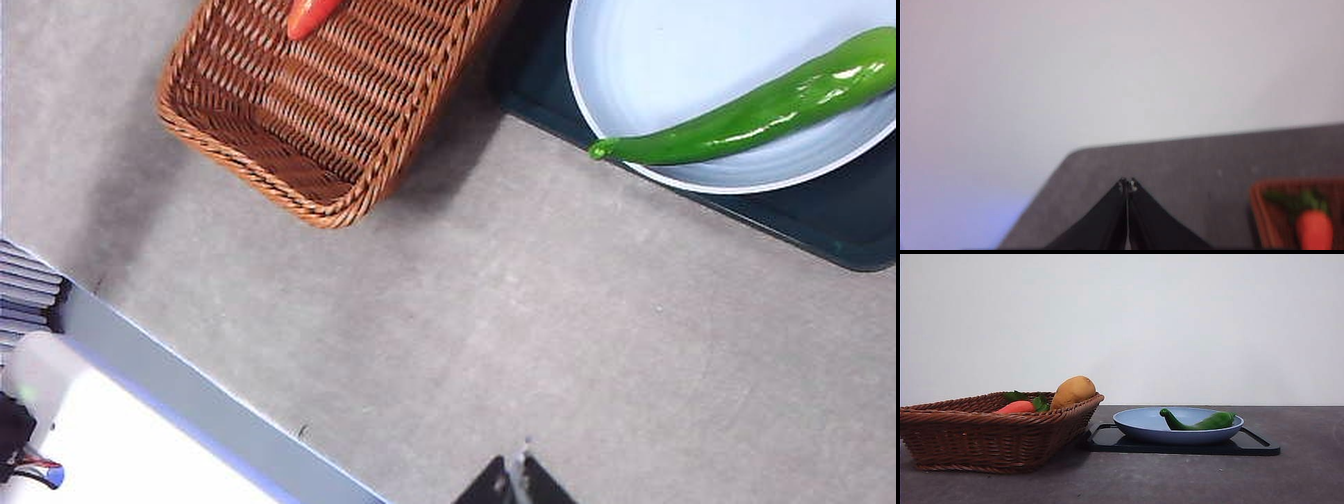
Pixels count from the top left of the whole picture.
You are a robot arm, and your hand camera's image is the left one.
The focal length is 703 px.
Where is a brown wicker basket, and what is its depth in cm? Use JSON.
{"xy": [346, 107], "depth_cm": 47.2}
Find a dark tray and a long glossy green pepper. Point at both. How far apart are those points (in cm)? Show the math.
Dark tray: pixel (876, 201), depth ≈ 36.1 cm
Long glossy green pepper: pixel (767, 107), depth ≈ 36.3 cm
Offset across the image ≈ 7.3 cm
Depth offset = 36.3 − 36.1 = 0.2 cm
Total distance = √(offset across the image² + depth offset²) = √(7.3² + 0.2²) = 7.3 cm
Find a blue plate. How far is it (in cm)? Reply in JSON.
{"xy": [673, 30], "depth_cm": 41.0}
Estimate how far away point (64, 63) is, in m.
0.595
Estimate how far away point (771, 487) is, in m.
0.360
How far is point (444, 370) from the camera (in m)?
0.432
